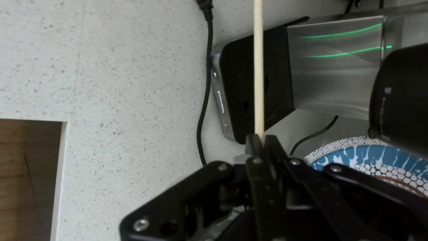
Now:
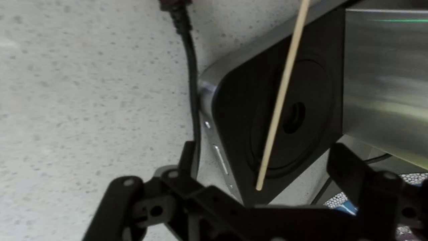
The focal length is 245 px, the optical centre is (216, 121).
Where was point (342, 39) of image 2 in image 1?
[287, 44]
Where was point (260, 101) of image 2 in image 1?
[243, 65]
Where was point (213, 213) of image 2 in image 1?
on the gripper
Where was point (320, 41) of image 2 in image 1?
[274, 41]
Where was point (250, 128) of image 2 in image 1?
[238, 80]
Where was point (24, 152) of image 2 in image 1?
[126, 66]
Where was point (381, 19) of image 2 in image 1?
[303, 31]
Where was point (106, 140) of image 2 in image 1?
[162, 73]
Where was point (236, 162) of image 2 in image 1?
[230, 100]
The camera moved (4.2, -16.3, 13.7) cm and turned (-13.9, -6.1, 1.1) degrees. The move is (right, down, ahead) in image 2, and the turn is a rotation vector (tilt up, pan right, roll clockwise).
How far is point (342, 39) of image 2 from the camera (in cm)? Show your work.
Match in image 1: (287, 44)
Lens distortion: small
Without the rotation = (287, 44) rotated by (13.9, 6.1, -1.1) degrees = (325, -35)
Disparity in y = -35 − 39 = -74 px
Pixels from centre = -35 − 121 = -156 px
Depth = (focal length × move down − pixels from centre × move ahead) / disparity = (245 × (-16.3) − (-156) × 13.7) / (-74) = (-3993.5 − (-2137.2)) / (-74) = -1856.3 / (-74) = 25.1 cm
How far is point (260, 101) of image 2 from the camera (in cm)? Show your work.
Match in image 1: (243, 65)
Lens distortion: small
Without the rotation = (243, 65) rotated by (13.9, 6.1, -1.1) degrees = (272, -5)
Disparity in y = -5 − 101 = -106 px
Pixels from centre = -5 − 121 = -126 px
Depth = (focal length × move down − pixels from centre × move ahead) / disparity = (245 × (-16.3) − (-126) × 13.7) / (-106) = (-3993.5 − (-1726.2)) / (-106) = -2267.3 / (-106) = 21.4 cm
